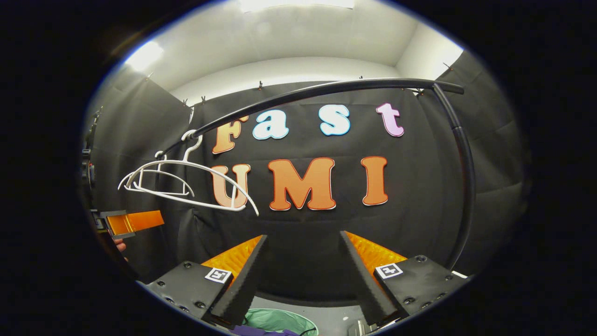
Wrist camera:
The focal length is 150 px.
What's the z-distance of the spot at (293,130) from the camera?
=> ~895 millimetres
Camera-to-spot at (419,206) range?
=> ~719 millimetres
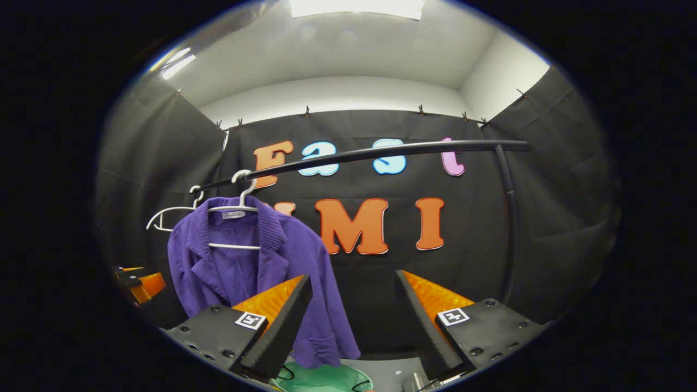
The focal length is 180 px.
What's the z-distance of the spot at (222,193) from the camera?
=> ~1003 millimetres
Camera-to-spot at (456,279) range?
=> ~798 millimetres
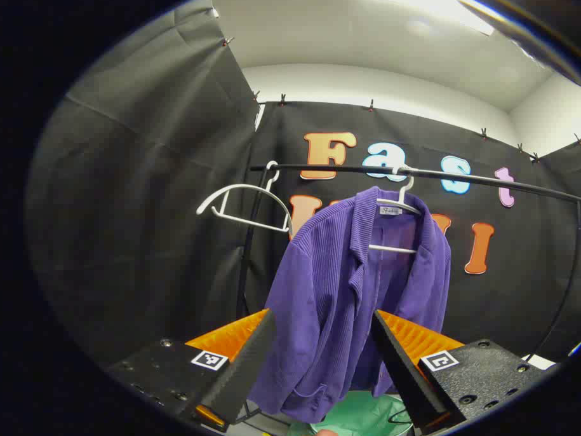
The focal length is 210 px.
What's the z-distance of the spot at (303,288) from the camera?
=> ~261 millimetres
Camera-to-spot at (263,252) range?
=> ~1051 millimetres
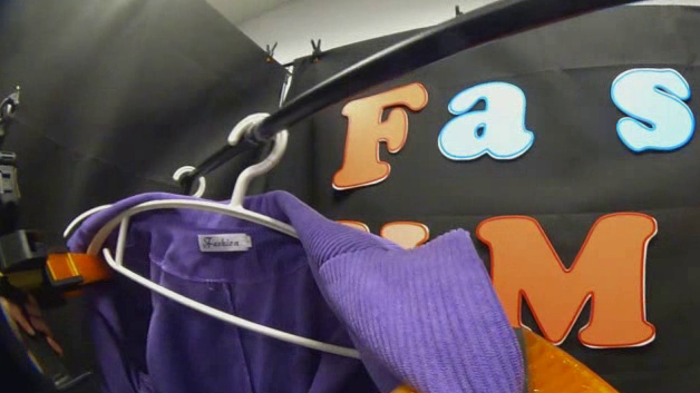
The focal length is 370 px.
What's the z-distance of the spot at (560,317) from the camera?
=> ~587 millimetres
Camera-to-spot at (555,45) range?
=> ~756 millimetres
